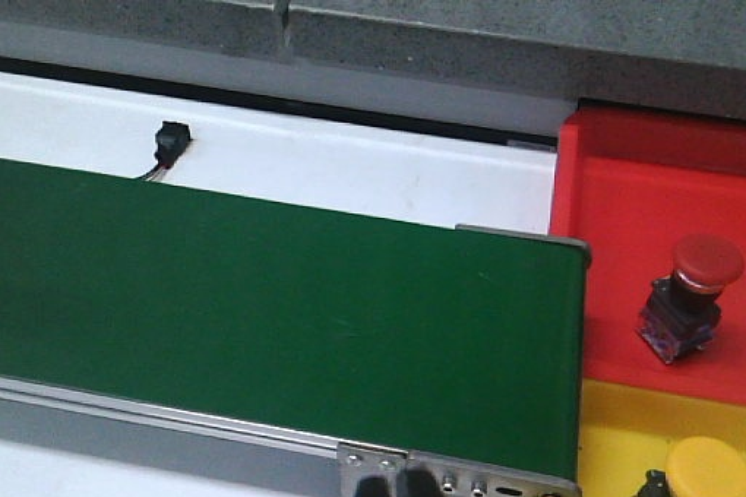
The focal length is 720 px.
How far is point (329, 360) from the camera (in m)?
0.363
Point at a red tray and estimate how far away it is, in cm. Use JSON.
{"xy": [645, 179], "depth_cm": 55.0}
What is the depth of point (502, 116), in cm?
56.1
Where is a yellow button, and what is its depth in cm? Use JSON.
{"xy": [710, 478], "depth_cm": 31.8}
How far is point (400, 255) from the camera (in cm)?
40.7
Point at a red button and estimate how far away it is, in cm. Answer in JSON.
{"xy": [710, 262], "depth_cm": 39.5}
